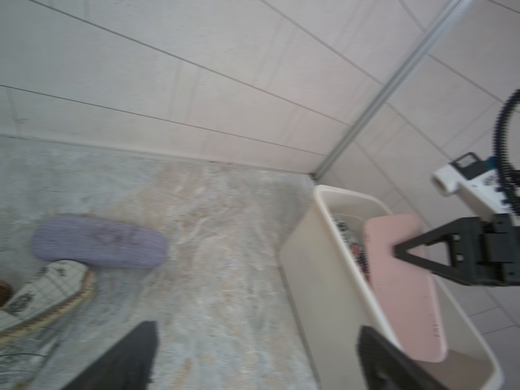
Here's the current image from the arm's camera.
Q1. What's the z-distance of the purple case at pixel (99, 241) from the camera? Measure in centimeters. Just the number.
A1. 29.4

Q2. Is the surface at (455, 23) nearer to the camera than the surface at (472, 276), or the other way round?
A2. surface at (472, 276)

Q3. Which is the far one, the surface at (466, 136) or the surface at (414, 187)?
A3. surface at (414, 187)

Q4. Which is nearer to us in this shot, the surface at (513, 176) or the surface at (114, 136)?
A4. surface at (513, 176)

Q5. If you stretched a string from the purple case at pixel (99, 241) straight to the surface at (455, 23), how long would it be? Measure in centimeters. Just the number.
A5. 86.2

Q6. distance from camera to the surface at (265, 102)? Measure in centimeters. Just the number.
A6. 53.9

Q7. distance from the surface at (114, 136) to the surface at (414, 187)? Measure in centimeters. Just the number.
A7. 74.4

